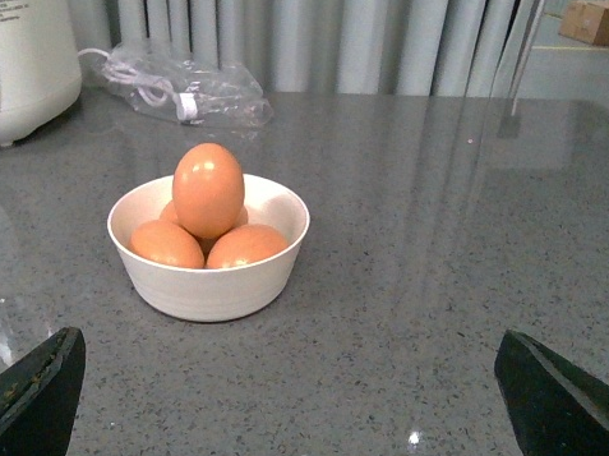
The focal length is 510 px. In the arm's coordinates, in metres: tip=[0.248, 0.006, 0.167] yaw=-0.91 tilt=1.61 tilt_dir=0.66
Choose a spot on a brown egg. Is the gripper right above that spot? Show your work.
Brown egg: at (158, 240)
Where the gripper would land: below the image
Offset right in the image ≈ -0.056 m
Offset up in the image ≈ 0.175 m
Image right, in the arm's axes = (cos(yaw), sin(yaw)) = (cos(-0.91), sin(-0.91)) = (0.614, -0.790)
Image up, in the arm's axes = (-sin(yaw), cos(yaw)) = (0.790, 0.614)
Move = offset right × image right + offset up × image up = -0.056 × (0.614, -0.790) + 0.175 × (0.790, 0.614) = (0.104, 0.152) m
Goal = tip + move = (0.248, 0.006) + (0.104, 0.152) = (0.352, 0.158) m
Distance to move = √(0.104² + 0.152²) = 0.184 m
Lined up (within 0.02 m)? 0.184 ≥ 0.02, so no
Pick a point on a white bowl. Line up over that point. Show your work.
White bowl: at (207, 295)
Where the gripper would land: below the image
Offset right in the image ≈ -0.028 m
Offset up in the image ≈ 0.148 m
Image right, in the arm's axes = (cos(yaw), sin(yaw)) = (cos(-0.91), sin(-0.91)) = (0.614, -0.790)
Image up, in the arm's axes = (-sin(yaw), cos(yaw)) = (0.790, 0.614)
Move = offset right × image right + offset up × image up = -0.028 × (0.614, -0.790) + 0.148 × (0.790, 0.614) = (0.100, 0.113) m
Goal = tip + move = (0.248, 0.006) + (0.100, 0.113) = (0.348, 0.119) m
Distance to move = √(0.100² + 0.113²) = 0.151 m
Lined up before the move (within 0.02 m)? 0.151 ≥ 0.02, so no
